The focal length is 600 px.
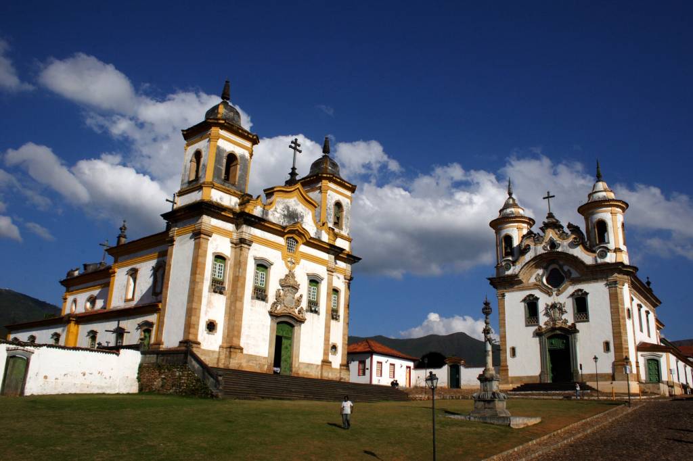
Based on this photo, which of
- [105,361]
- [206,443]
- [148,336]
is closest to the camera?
[206,443]

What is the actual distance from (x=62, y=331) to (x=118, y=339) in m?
7.61

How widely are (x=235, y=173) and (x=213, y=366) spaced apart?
10.4 meters

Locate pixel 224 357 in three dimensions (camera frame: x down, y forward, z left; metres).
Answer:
(6.18, 29.22, 5.92)

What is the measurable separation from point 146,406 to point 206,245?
1112 centimetres

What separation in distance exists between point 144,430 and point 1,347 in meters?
11.1

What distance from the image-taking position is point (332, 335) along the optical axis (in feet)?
118

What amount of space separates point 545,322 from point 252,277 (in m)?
23.6

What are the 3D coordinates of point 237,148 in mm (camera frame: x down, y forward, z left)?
(-4506, 33062, 5989)

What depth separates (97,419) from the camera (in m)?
16.7

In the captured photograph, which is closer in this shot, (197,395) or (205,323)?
(197,395)

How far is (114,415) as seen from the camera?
17484 mm

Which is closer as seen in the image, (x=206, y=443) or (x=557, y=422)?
(x=206, y=443)

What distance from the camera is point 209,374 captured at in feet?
79.8

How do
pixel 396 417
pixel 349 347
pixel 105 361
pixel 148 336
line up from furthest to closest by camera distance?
1. pixel 349 347
2. pixel 148 336
3. pixel 105 361
4. pixel 396 417

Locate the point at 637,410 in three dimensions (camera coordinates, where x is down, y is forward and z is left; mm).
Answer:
(8019, 26828, -12954)

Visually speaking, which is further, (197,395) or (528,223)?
(528,223)

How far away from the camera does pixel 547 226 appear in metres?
45.9

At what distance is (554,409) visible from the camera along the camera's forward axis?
1040 inches

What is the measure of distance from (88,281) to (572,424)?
34.0 metres

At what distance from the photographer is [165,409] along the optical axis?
757 inches

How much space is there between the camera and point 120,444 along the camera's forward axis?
45.5 ft

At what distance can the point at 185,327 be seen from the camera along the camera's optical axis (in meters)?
28.4
